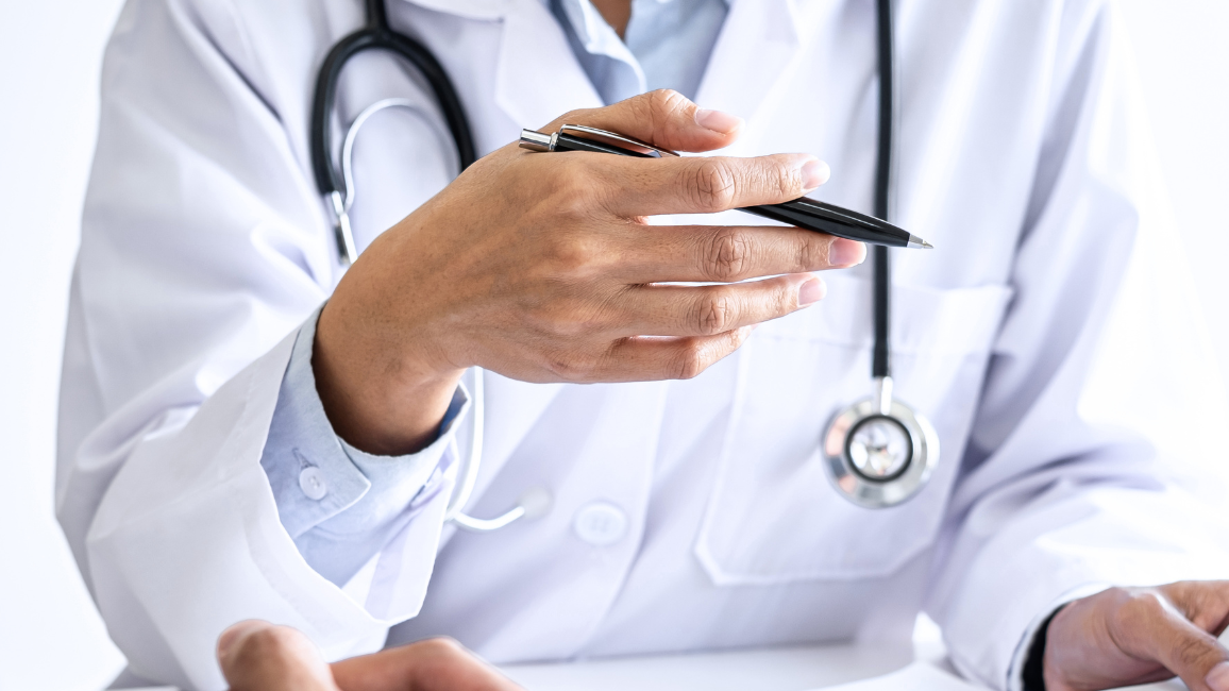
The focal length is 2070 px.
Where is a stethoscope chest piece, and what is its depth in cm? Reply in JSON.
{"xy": [878, 450], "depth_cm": 81.8}
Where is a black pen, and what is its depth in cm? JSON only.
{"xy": [770, 209], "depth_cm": 62.0}
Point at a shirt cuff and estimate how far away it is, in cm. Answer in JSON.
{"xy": [338, 467], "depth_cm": 70.1}
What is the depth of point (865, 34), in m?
0.838
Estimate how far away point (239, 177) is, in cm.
78.5
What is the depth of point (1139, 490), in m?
0.830
